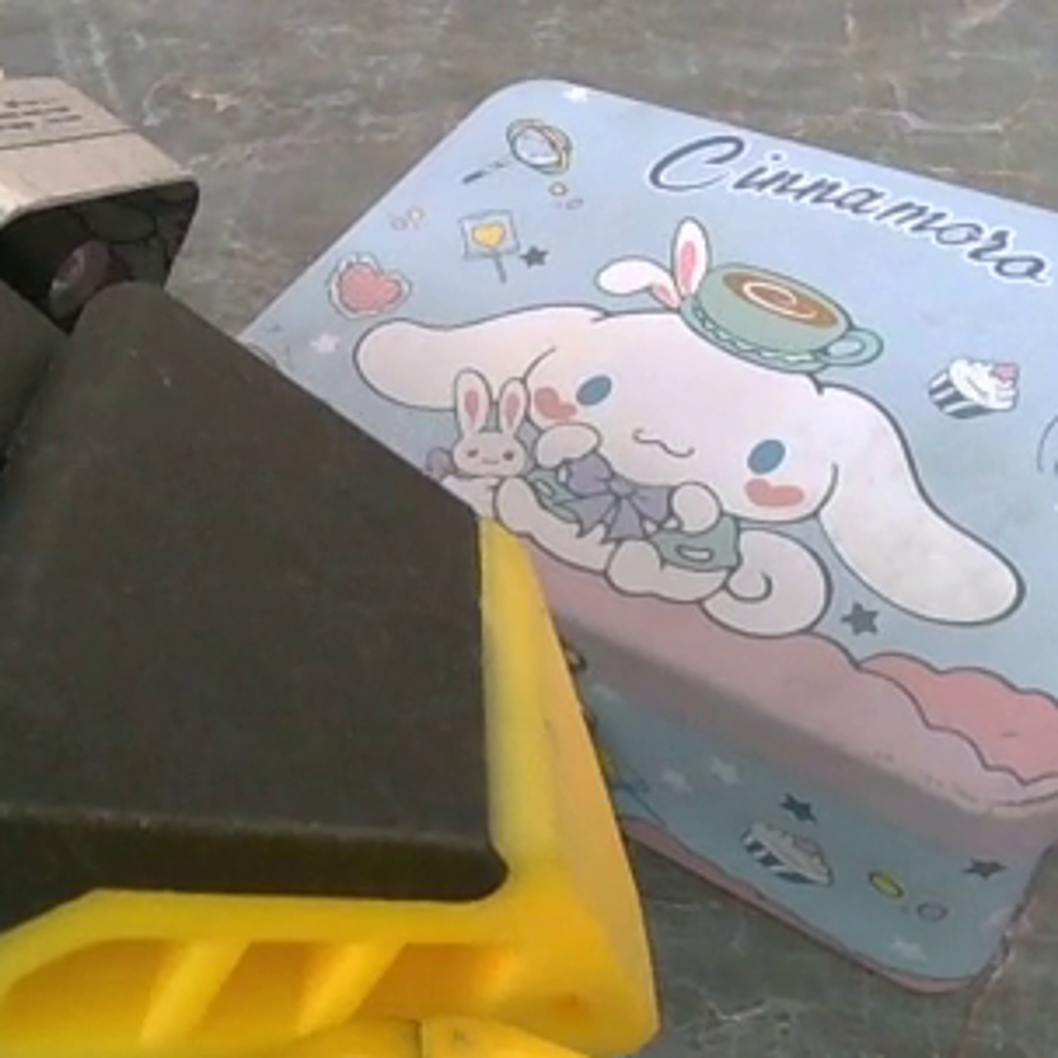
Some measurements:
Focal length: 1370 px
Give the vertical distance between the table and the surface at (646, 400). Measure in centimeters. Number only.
7.5
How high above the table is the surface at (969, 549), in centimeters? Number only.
7.5
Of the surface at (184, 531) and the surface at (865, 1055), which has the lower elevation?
surface at (865, 1055)
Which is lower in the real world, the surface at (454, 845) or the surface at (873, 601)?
surface at (873, 601)
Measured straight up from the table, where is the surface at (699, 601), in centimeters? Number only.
7.5
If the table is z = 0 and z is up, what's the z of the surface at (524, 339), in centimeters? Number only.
7.5
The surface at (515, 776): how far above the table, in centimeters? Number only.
18.0
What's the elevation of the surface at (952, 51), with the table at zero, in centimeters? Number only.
0.0
